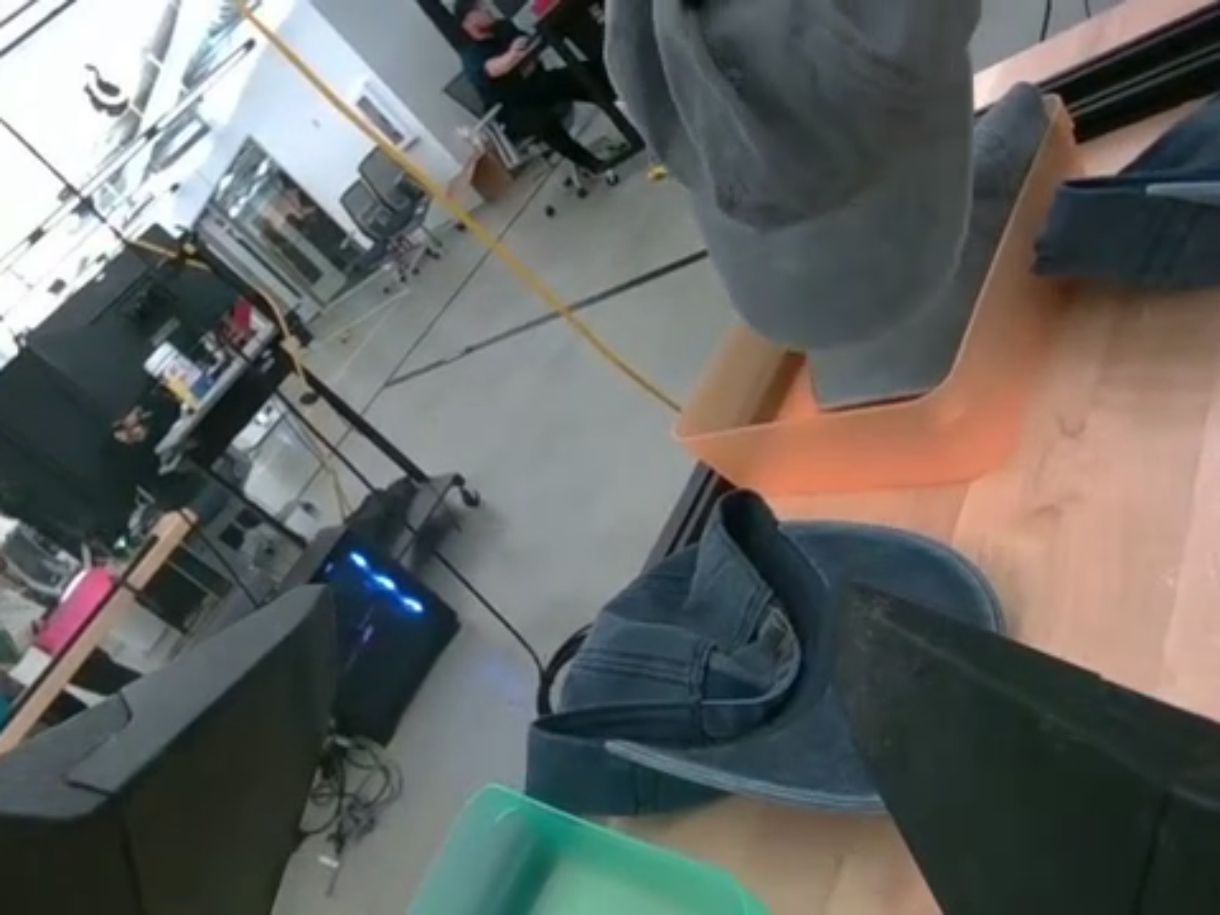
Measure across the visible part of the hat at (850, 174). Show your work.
True span ≈ 13.7 cm
Opposite edges: (672, 174), (969, 174)
Apparent span = 969 − 672 = 297 px
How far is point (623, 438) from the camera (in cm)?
268.0
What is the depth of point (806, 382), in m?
0.586
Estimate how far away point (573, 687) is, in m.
0.471
